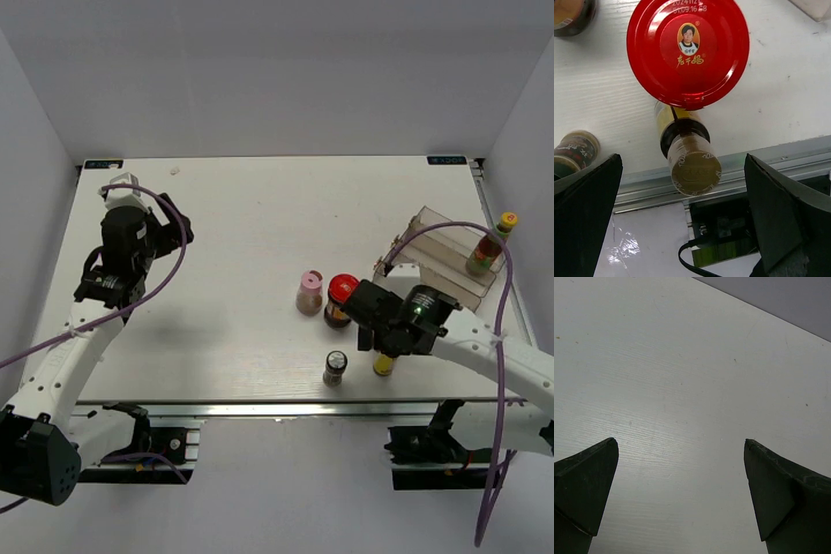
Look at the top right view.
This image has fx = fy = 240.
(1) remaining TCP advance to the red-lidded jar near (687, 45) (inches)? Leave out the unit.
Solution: 1.2
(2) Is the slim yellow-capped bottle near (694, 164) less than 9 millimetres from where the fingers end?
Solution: nope
